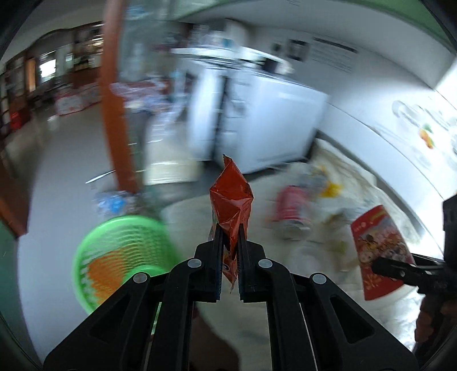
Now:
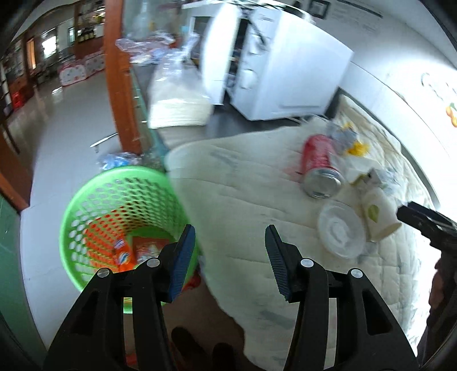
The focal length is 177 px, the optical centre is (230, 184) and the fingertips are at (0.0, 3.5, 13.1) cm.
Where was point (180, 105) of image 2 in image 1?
[172, 166]
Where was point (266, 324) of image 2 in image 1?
[249, 340]
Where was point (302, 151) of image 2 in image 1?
[278, 199]
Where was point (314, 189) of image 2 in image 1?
[285, 235]
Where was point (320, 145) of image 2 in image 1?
[289, 197]
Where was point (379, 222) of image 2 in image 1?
[348, 254]
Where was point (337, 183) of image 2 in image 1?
[305, 230]
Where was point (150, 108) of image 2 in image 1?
[146, 167]
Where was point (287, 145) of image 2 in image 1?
[264, 195]
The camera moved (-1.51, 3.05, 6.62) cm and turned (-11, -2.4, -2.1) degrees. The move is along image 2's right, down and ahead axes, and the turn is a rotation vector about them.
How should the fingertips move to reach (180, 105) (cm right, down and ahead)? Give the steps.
Match in image 1: (172, 166)
Lens distortion: too large to triangulate
Depth ≈ 28.3 cm
Right of the camera ≈ -8.9 cm
Down from the camera ≈ -14.1 cm
From the fingertips = (right, down, depth) - fingertips = (-8.9, -14.1, 28.3) - (0.0, 3.5, 13.1) = (-8.9, -17.6, 15.2) cm
Between the fingers? no
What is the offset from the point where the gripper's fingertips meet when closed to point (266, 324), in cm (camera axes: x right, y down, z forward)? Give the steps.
Match in image 1: (249, 340)
Lens distortion: too large to triangulate
Depth ≈ 14.9 cm
Right of the camera ≈ 4.1 cm
Down from the camera ≈ 15.7 cm
From the fingertips = (right, down, depth) - fingertips = (4.1, 15.7, 14.9) - (0.0, 3.5, 13.1) = (4.1, 12.2, 1.8) cm
Between the fingers? no
